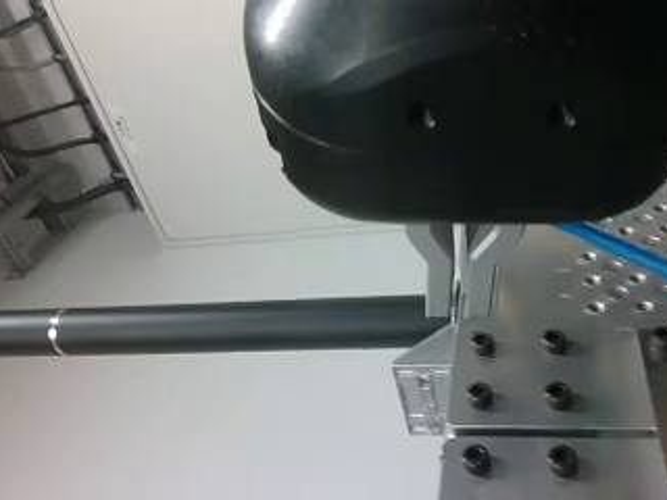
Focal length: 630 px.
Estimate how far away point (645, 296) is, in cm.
28.6
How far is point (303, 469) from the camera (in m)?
1.10
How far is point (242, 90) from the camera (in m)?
1.44
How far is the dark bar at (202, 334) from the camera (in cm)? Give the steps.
Real span ~ 2.9 cm
Edge pixels: (201, 304), (203, 352)
Span in the image = sqrt((203 - 201)**2 + (352 - 304)**2) = 48 px
Depth = focal length * real span / span in the image = 630 * 2.9 / 48 = 38.1 cm
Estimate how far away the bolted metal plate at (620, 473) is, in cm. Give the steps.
Real span ~ 7.5 cm
Edge pixels: (442, 468), (663, 468)
Span in the image = 663 - 442 = 221 px
Depth = focal length * real span / span in the image = 630 * 7.5 / 221 = 21.4 cm
